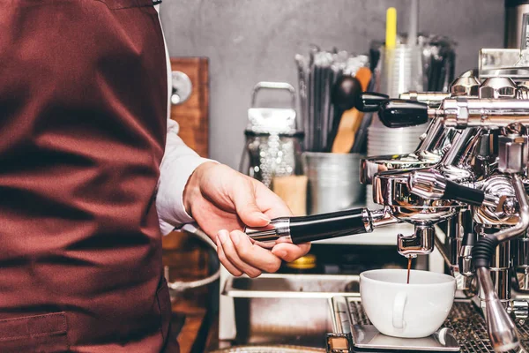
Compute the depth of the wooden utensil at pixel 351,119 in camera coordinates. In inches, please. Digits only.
57.8

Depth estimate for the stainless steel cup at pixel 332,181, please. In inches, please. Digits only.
56.3

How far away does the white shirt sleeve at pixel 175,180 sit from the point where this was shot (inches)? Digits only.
45.3

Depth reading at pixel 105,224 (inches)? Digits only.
40.1

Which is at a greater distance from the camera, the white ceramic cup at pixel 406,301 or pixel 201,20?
pixel 201,20

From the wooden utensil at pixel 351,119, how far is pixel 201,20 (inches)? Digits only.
13.8

